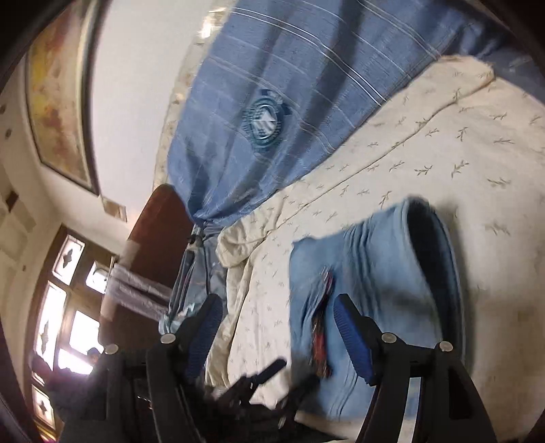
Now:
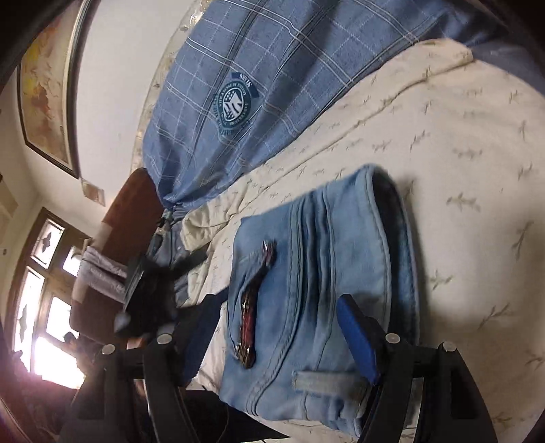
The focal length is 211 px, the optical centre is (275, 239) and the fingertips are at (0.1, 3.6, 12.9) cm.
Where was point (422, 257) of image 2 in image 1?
[467, 276]
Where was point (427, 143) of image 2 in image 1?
[467, 171]
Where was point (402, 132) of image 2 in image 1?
[441, 157]
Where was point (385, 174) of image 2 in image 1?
[426, 204]
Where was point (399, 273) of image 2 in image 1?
[448, 291]
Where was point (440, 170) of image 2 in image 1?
[478, 197]
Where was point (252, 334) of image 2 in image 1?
[324, 350]
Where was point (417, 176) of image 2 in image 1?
[459, 203]
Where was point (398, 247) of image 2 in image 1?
[445, 270]
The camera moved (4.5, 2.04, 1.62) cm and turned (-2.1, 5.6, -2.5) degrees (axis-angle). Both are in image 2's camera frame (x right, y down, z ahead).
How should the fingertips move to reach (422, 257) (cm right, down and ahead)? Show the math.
In image 1: (467, 276)
Lens distortion: too large to triangulate
Depth ≈ 12.1 cm
Right of the camera ≈ 10.3 cm
Down from the camera ≈ 1.2 cm
Offset = (right, down, depth) - fingertips = (10.3, 1.2, 12.1) - (0.1, 3.6, 12.9) = (10.2, -2.4, -0.8) cm
Between the fingers? no
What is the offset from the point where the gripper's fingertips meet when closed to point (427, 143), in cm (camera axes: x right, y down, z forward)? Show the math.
In image 1: (467, 171)
Lens distortion: too large to triangulate
Depth ≈ 14.0 cm
Right of the camera ≈ 14.0 cm
Down from the camera ≈ -8.8 cm
Offset = (right, down, depth) - fingertips = (14.0, -8.8, 14.0) - (0.1, 3.6, 12.9) = (13.9, -12.4, 1.1) cm
Between the fingers? no
